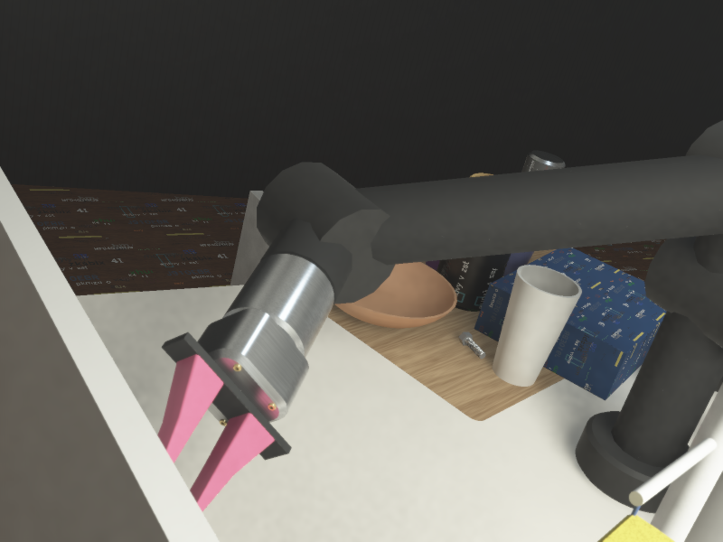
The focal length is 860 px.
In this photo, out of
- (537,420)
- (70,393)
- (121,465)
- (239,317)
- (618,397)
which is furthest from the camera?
(618,397)

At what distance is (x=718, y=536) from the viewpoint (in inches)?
26.12

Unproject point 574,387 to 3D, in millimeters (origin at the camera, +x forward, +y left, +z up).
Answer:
(891, -222, -121)

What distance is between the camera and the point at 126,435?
0.41 metres

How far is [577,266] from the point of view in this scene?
40.81 inches

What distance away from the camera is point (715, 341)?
66.8cm

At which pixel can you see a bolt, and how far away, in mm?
[469,341], 903 mm

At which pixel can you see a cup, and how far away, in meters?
[533, 322], 0.826 meters

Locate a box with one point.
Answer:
(595, 324)

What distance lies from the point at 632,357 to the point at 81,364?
0.62 metres

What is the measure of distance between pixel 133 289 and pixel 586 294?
176.0 cm

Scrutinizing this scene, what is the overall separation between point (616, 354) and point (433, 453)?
24.9cm

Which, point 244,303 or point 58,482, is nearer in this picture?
point 58,482

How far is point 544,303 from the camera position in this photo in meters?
0.81

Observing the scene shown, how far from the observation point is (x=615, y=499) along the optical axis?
2.398 feet

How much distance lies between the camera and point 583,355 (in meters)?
0.88

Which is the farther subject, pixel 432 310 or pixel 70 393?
pixel 432 310

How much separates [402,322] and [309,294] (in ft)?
1.00

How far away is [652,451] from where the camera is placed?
0.72 meters

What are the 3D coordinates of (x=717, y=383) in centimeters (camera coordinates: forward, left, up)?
(70.2, -29.2, -9.2)
